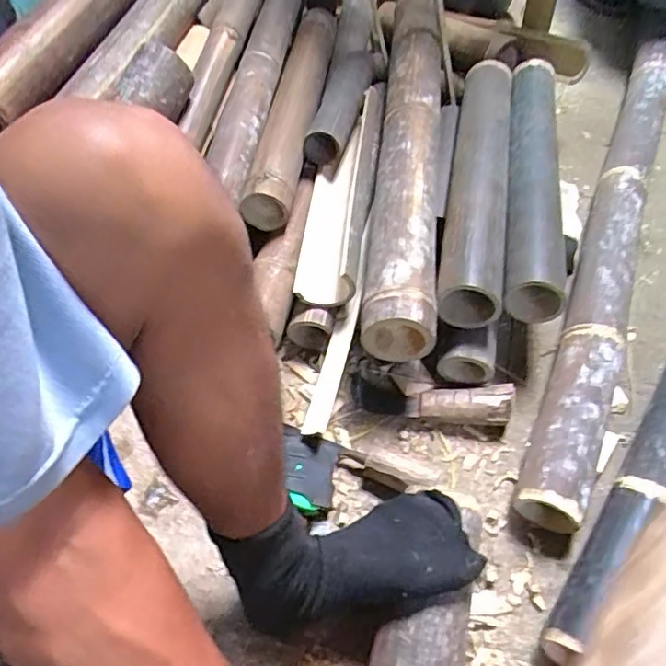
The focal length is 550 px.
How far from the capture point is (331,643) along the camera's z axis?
0.533 meters

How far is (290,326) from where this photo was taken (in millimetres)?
699

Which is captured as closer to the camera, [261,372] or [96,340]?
[96,340]

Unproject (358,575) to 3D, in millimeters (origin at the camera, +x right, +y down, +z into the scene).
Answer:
(22, 212, 482)

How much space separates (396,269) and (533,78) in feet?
1.581

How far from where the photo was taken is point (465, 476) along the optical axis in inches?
24.99

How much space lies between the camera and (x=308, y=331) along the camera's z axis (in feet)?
2.292

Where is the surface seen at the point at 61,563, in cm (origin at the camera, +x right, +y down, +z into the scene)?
(-14.3, 12.1, 29.0)

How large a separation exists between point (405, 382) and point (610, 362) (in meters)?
0.241

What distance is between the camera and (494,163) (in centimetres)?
75.7

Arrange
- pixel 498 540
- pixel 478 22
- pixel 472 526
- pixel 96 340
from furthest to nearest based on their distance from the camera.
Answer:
pixel 478 22 > pixel 498 540 > pixel 472 526 > pixel 96 340

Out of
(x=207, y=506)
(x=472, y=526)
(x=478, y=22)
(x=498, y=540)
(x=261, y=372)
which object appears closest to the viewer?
(x=261, y=372)

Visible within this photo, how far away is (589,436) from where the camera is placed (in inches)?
23.22

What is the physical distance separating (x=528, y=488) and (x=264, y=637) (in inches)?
12.04

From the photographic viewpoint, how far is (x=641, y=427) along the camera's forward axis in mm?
643

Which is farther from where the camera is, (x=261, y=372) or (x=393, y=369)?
(x=393, y=369)

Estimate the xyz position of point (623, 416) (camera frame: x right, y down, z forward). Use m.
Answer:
(0.358, 0.103, 0.680)

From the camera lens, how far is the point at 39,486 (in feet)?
0.852

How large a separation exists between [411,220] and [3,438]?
0.533 metres

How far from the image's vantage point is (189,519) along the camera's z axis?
0.607 meters

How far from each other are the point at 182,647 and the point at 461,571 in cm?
25.6

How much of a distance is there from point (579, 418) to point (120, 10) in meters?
0.812

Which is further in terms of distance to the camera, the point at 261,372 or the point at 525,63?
the point at 525,63
